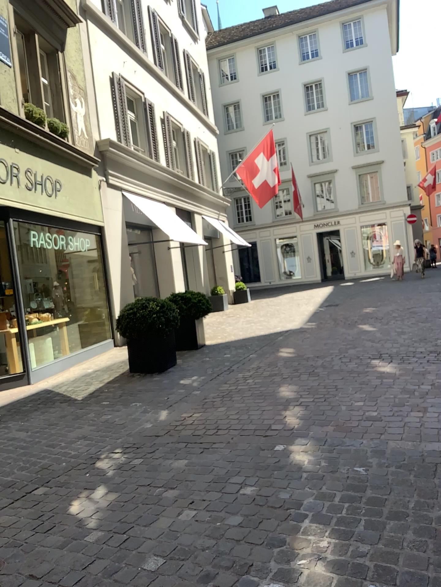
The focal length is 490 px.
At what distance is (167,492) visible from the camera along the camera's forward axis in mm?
2877

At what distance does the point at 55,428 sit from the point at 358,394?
2.73m

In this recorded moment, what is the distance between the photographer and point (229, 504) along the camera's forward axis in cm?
263

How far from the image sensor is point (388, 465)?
288cm

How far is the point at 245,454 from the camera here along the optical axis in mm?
3330

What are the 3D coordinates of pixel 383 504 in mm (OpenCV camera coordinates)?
(807, 1060, 2449)

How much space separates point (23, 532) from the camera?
2.67 meters

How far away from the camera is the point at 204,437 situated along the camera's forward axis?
12.4ft

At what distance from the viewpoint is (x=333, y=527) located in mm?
2285

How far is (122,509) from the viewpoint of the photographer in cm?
275

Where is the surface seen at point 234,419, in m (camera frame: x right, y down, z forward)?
(0.11, 1.08, 4.14)

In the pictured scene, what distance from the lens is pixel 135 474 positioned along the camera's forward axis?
3227 mm

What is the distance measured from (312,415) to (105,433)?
174 centimetres

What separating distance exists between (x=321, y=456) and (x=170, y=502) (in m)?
1.00

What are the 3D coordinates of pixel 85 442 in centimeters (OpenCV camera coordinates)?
(-111, 123, 400)
